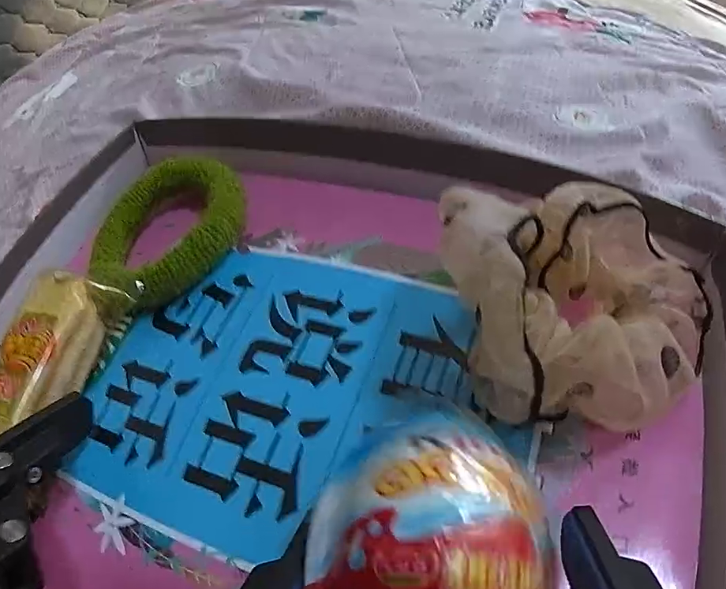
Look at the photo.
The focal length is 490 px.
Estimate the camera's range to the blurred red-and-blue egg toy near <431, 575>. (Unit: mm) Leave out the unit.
71
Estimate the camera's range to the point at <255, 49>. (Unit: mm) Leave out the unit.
354
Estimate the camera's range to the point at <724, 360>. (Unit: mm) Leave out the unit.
137
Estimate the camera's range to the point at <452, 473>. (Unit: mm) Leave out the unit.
90
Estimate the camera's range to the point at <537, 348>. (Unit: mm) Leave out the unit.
112
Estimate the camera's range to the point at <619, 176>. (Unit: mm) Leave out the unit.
212
